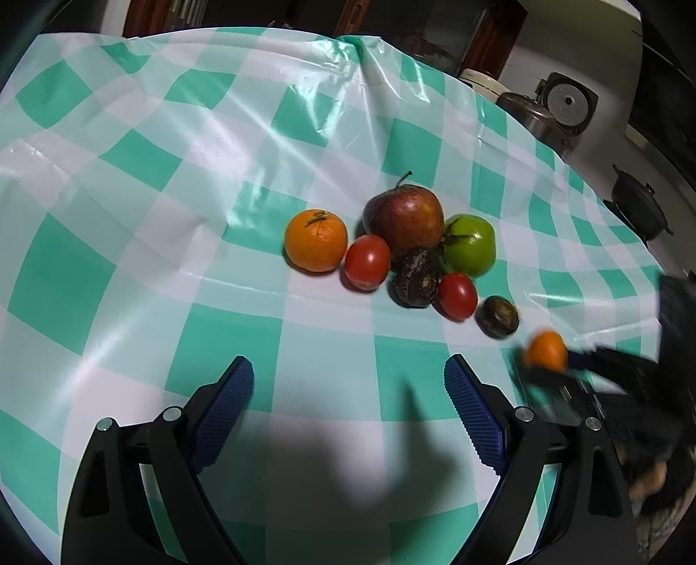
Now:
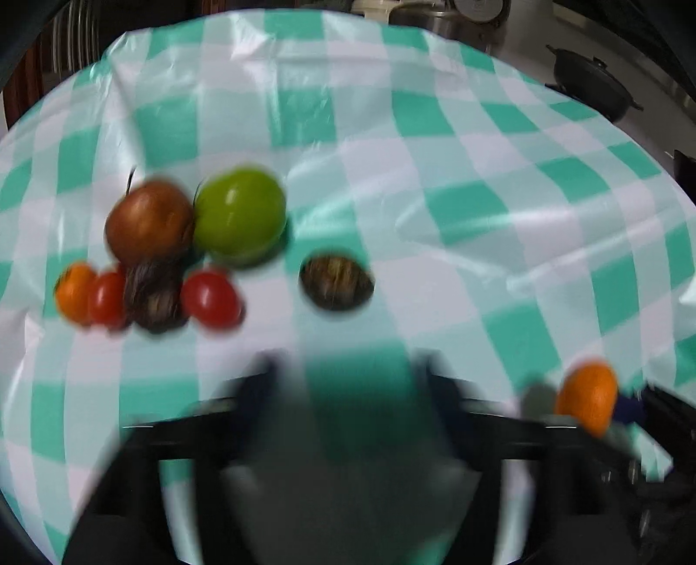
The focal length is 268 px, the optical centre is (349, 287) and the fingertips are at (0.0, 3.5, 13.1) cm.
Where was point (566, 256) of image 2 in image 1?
[605, 329]
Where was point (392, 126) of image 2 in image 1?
[527, 219]
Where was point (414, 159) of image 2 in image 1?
[537, 246]
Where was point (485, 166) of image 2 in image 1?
[571, 264]
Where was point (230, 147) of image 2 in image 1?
[449, 192]
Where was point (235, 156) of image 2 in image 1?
[450, 200]
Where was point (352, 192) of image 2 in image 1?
[506, 257]
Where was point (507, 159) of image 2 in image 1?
[583, 263]
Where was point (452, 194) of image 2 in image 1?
[554, 277]
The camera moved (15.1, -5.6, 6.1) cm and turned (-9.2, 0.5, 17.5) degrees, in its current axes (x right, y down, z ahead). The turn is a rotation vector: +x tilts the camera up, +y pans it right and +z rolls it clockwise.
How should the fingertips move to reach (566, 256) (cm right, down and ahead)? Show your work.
Match in image 1: (605, 329)
Lens distortion: too large to triangulate
Estimated depth: about 15.8 cm
Right of the camera: about 17.0 cm
Down from the camera: about -2.4 cm
From the fingertips = (right, down, depth) - fingertips = (17.0, -2.4, 15.8) - (0.0, 3.5, 13.1) = (17.0, -5.9, 2.7) cm
Between the fingers? no
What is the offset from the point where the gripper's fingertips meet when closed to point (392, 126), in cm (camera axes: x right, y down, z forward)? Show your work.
Match in image 1: (527, 219)
Lens distortion: too large to triangulate
Estimated depth: about 20.9 cm
Right of the camera: about 3.9 cm
Down from the camera: about -14.5 cm
From the fingertips = (right, down, depth) - fingertips = (3.9, -14.5, 20.9) - (0.0, 3.5, 13.1) = (3.9, -18.0, 7.8) cm
Between the fingers? no
